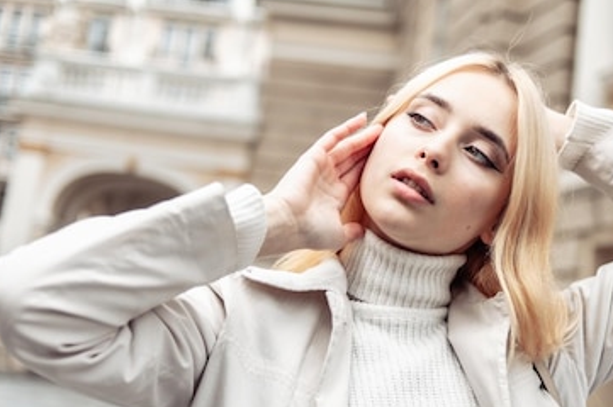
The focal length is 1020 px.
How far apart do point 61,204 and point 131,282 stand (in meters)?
22.1

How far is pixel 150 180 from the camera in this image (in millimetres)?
23096

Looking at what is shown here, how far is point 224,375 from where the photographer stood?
1.48 m

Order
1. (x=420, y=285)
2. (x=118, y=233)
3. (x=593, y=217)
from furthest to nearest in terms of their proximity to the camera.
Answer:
(x=593, y=217)
(x=420, y=285)
(x=118, y=233)

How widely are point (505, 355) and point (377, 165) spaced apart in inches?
14.4

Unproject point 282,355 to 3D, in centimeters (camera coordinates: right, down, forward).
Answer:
(-3, 22, 150)

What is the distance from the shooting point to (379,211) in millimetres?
1619

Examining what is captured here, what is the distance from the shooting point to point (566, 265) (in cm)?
926

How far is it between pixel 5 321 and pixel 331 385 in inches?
18.2

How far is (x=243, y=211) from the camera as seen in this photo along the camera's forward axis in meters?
1.47

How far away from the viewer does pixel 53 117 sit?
22.5 meters

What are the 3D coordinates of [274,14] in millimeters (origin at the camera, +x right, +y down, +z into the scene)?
(-589, -3503, 19182)

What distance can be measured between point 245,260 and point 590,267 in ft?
26.6

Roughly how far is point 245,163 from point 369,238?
1974cm

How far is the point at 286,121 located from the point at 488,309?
17331 millimetres

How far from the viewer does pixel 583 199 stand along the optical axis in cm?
916

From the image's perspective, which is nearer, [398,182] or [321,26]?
[398,182]

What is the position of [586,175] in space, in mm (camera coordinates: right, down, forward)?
(531, -54, 1917)

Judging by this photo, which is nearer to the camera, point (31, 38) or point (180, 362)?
point (180, 362)

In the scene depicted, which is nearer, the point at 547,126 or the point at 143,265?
the point at 143,265

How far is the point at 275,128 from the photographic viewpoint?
18888 mm

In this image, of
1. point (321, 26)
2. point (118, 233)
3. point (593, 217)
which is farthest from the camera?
point (321, 26)

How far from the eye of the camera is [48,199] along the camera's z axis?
22.2 m
